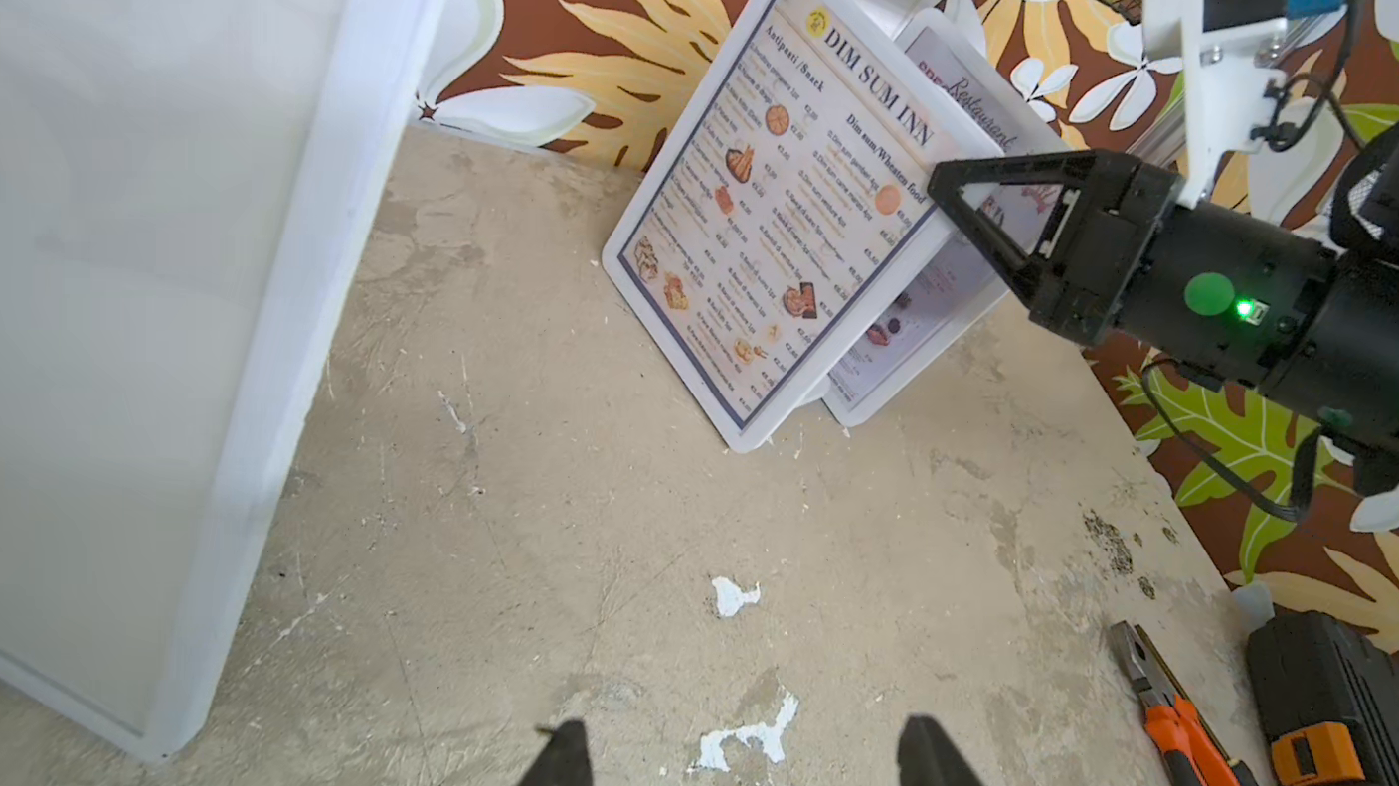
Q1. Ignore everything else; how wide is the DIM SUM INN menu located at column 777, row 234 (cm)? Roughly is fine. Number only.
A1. 21

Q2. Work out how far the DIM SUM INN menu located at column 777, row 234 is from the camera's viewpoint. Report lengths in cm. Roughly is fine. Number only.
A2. 39

